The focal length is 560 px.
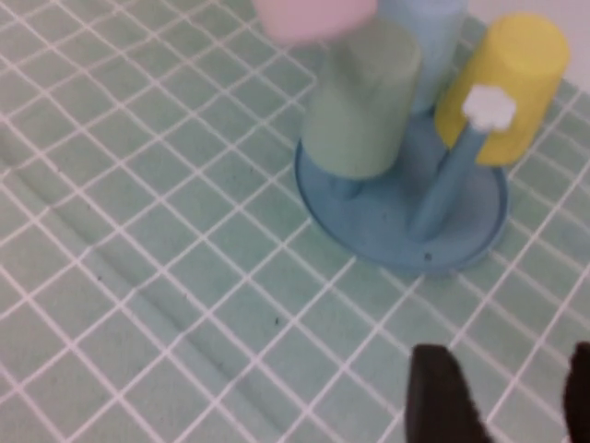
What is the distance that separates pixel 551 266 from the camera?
0.452 m

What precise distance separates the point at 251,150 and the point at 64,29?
21.7 centimetres

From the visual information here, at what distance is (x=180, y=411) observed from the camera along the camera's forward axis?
36.8 centimetres

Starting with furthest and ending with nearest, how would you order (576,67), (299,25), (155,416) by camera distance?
(576,67), (155,416), (299,25)

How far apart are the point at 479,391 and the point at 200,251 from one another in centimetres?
22.7

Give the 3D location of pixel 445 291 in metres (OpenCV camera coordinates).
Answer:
(0.122, 0.048, 0.432)

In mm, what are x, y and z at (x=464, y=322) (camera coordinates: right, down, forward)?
(132, 70, 421)

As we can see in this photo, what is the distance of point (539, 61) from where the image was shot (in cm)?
37.0

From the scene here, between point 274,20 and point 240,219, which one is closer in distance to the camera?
point 274,20

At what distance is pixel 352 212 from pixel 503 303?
0.444 feet

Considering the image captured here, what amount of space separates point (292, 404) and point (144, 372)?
4.03 inches

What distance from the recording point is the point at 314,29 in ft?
0.842

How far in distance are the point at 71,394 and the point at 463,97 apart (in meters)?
0.336

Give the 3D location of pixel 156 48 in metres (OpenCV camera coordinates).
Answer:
(-0.122, -0.169, 0.521)

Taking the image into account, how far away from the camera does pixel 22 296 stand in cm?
39.5

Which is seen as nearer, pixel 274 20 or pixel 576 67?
pixel 274 20

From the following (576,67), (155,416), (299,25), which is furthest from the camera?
(576,67)

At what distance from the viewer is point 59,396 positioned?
36.5 centimetres

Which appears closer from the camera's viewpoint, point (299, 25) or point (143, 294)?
point (299, 25)

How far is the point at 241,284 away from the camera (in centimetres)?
41.6

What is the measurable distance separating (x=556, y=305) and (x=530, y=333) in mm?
35

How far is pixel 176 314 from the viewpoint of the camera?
40.0cm

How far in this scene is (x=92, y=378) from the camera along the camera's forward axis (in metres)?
0.373
